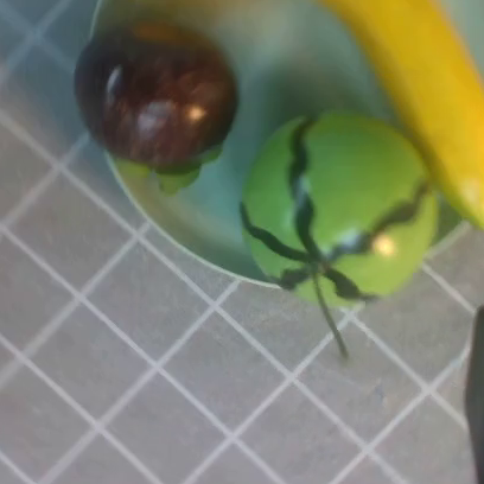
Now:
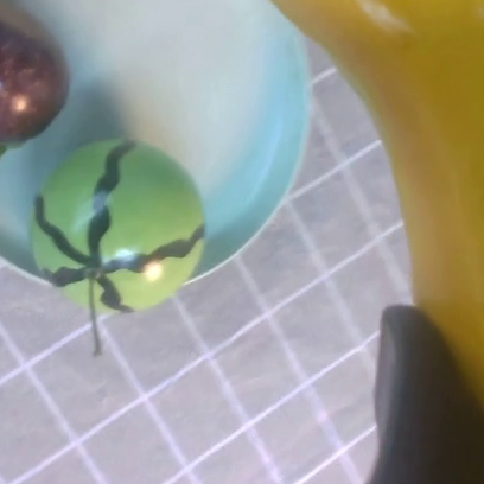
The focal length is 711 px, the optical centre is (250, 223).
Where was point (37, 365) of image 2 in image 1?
[302, 375]
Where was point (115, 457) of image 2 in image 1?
[415, 459]
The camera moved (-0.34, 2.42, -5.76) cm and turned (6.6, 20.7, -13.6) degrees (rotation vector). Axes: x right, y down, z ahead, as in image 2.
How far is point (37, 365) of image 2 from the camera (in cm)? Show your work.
Match in image 1: (302, 375)
Lens distortion: small
Corrected for the turn = (302, 375) rotated by (-6.6, -20.7, 13.6) degrees = (-13, 450)
Parallax in y = 450 - 365 = 85 px
Pixels from centre = 450 - 223 = 227 px
Depth = (focal length * move down - pixels from centre * move ahead) / parallax = (711 * 2.42 - 227 * (-5.76)) / 85 = (1720.62 - (-1307.52)) / 85 = 3028.14 / 85 = 35.6 cm
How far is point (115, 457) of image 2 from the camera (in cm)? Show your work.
Match in image 1: (415, 459)
Lens distortion: small
Corrected for the turn = (415, 459) rotated by (-6.6, -20.7, 13.6) degrees = (85, 556)
Parallax in y = 556 - 457 = 99 px
Pixels from centre = 556 - 223 = 333 px
Depth = (focal length * move down - pixels from centre * move ahead) / parallax = (711 * 2.42 - 333 * (-5.76)) / 99 = (1720.62 - (-1918.08)) / 99 = 3638.7 / 99 = 36.8 cm
